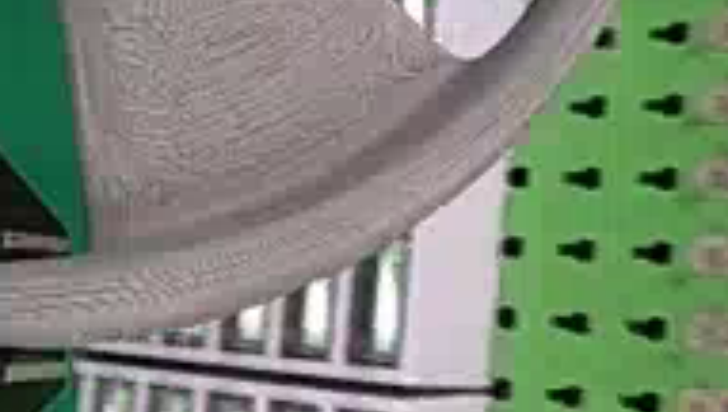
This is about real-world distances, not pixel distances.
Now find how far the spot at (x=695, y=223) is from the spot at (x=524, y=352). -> 14cm
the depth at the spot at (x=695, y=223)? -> 53cm
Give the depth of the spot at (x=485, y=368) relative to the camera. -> 55cm
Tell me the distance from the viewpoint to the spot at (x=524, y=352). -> 56cm
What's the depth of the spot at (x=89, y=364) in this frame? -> 51cm
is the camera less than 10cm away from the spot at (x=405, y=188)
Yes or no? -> no
